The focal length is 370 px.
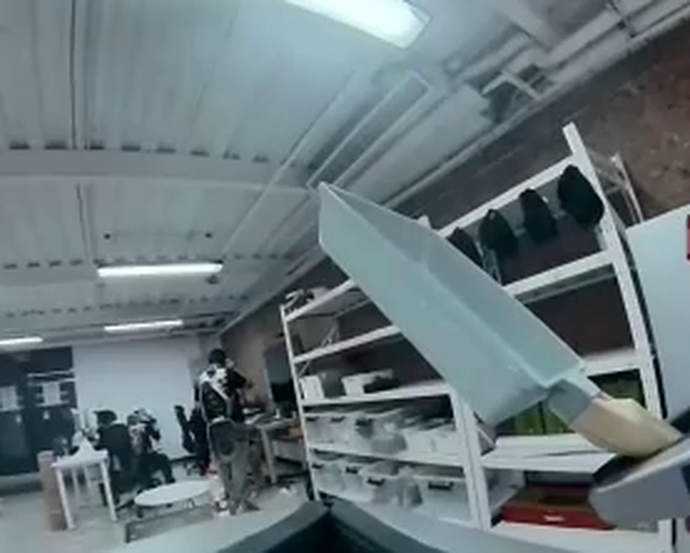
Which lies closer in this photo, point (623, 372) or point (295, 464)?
point (623, 372)

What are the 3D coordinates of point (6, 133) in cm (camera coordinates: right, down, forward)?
(-202.4, -93.7, 175.7)

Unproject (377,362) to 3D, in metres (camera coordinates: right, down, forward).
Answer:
(0.305, 0.796, 3.420)

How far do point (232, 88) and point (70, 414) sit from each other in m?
5.893

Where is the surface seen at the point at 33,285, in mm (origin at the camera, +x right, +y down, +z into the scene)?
(-3369, 10, 3365)

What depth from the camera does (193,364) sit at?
233.94 inches

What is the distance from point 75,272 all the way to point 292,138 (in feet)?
9.589

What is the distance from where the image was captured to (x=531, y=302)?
226.5cm

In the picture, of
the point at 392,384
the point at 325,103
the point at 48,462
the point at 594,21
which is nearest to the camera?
the point at 594,21

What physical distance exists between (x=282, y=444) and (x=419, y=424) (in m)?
3.210

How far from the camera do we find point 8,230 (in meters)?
2.672

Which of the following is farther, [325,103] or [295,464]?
[295,464]

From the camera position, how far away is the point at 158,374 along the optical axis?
5.621 m

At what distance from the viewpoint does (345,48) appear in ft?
6.490

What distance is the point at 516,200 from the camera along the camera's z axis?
1.726m

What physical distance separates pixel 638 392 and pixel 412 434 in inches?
54.51

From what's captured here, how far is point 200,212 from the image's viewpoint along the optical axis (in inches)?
135.78

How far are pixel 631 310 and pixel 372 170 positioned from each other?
6.306ft

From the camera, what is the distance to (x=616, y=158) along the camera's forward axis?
1.771 metres

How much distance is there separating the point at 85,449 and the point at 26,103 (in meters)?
3.796

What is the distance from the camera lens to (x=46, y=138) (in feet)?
6.350

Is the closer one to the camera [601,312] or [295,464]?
[601,312]

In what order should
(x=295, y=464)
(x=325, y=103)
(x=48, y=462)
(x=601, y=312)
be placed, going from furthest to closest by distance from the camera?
(x=295, y=464) > (x=48, y=462) > (x=325, y=103) > (x=601, y=312)
